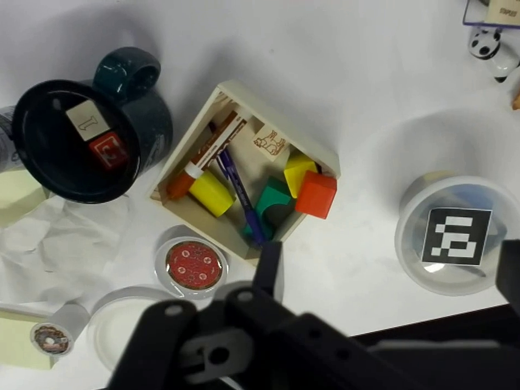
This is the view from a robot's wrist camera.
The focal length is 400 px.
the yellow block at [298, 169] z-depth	37 centimeters
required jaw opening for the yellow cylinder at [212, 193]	3 centimeters
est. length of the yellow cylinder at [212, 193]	4 centimeters
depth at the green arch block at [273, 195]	41 centimeters
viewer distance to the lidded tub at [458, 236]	37 centimeters
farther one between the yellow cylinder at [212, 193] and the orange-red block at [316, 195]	the yellow cylinder
